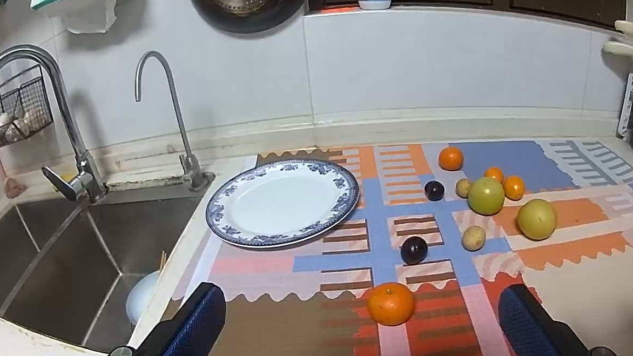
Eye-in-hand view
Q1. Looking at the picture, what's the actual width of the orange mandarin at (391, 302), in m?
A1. 0.043

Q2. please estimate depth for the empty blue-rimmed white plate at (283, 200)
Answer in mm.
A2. 466

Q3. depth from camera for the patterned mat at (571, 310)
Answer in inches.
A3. 10.6

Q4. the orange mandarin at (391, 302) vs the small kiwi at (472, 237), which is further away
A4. small kiwi

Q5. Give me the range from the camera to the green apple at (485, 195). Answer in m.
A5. 0.399

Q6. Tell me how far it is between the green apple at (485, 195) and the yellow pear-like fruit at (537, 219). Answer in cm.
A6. 7.4

